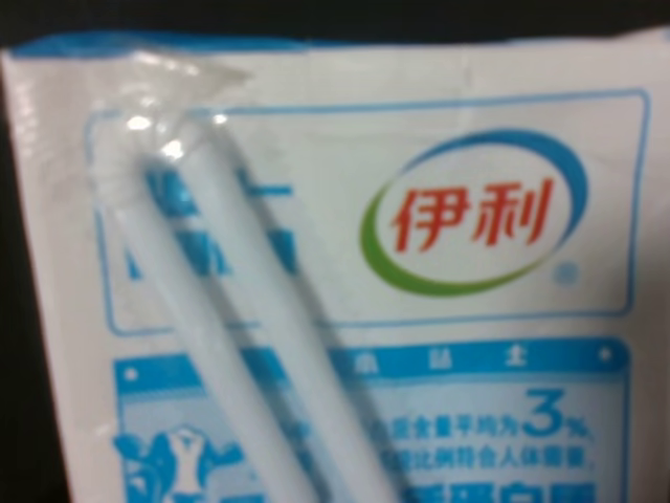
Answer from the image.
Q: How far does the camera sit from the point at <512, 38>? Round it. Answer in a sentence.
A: The range from the camera to the point at <512, 38> is 6 inches.
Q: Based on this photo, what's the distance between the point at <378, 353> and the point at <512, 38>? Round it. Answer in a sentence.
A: From the point at <378, 353> to the point at <512, 38> it is 3 inches.
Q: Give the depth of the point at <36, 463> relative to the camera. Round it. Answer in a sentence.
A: The camera is separated from the point at <36, 463> by 7 inches.
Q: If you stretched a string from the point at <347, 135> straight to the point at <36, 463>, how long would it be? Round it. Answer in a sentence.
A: The segment joining the point at <347, 135> and the point at <36, 463> has a length of 5 inches.
